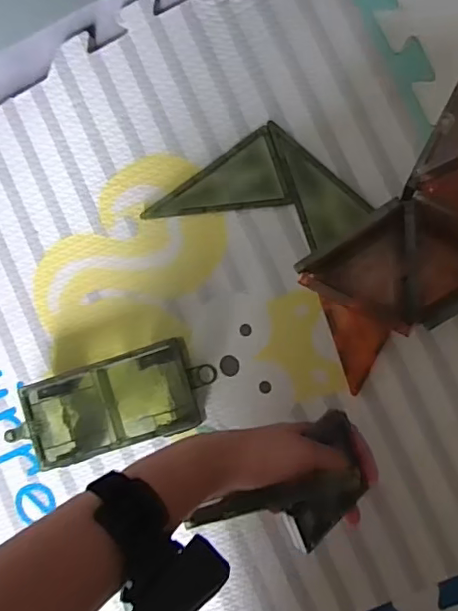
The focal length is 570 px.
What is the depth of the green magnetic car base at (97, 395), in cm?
49.8
